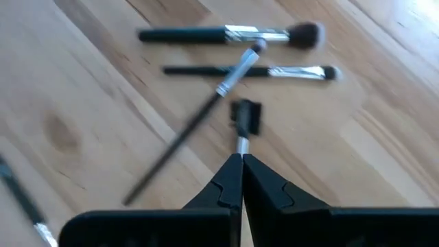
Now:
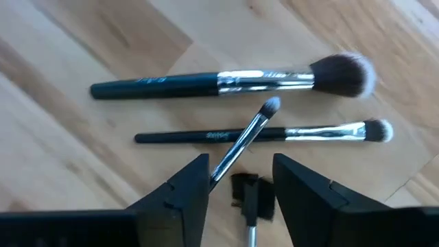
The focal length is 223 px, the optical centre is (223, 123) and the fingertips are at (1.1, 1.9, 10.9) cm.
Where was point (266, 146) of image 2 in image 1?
[255, 81]
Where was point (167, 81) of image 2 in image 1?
[191, 30]
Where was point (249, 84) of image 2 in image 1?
[246, 37]
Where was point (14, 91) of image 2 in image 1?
[78, 34]
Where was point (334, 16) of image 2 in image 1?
[304, 9]
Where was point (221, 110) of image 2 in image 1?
[226, 55]
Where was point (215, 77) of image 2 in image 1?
[224, 29]
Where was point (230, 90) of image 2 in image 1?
[233, 40]
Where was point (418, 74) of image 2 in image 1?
[353, 41]
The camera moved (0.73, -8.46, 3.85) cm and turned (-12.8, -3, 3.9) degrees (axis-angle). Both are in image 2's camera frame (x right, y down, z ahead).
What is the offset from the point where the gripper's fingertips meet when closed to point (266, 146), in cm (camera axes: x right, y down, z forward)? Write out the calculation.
Match in image 1: (255, 81)
Lens distortion: small
Corrected for the turn = (255, 81) rotated by (12.8, 3, -3.9) degrees = (265, 23)
Disparity in y = 23 - 146 = -123 px
Pixels from centre = 23 - 123 = -100 px
Depth = (focal length * move down - pixels from centre * move ahead) / disparity = (223 * (-8.46) - (-100) * 3.85) / (-123) = (-1886.58 - (-385)) / (-123) = -1501.58 / (-123) = 12.2 cm
Right of the camera = (x - centre x) * depth / focal length = (266 - 223) * 12.2 / 223 = 2.4 cm
Down from the camera = (y - centre y) * depth / focal length = (146 - 123) * 12.2 / 223 = 1.3 cm
Offset = (right, down, depth) - fingertips = (2.4, 1.3, 12.2) - (1.1, 1.9, 10.9) = (1.3, -0.6, 1.3) cm
If I closed now, would that point be between the fingertips? maybe
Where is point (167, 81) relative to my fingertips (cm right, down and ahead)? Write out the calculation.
Match in image 1: (191, 30)
Lens distortion: small
Corrected for the turn = (191, 30) rotated by (12.8, 3, -3.9) degrees = (191, -32)
Disparity in y = -32 - 81 = -113 px
Pixels from centre = -32 - 123 = -155 px
Depth = (focal length * move down - pixels from centre * move ahead) / disparity = (223 * (-8.46) - (-155) * 3.85) / (-113) = (-1886.58 - (-596.75)) / (-113) = -1289.83 / (-113) = 11.4 cm
Right of the camera = (x - centre x) * depth / focal length = (167 - 223) * 11.4 / 223 = -2.9 cm
Down from the camera = (y - centre y) * depth / focal length = (81 - 123) * 11.4 / 223 = -2.1 cm
Offset = (right, down, depth) - fingertips = (-2.9, -2.1, 11.4) - (1.1, 1.9, 10.9) = (-4.0, -4.0, 0.5) cm
If I closed now, would that point be between the fingertips? no
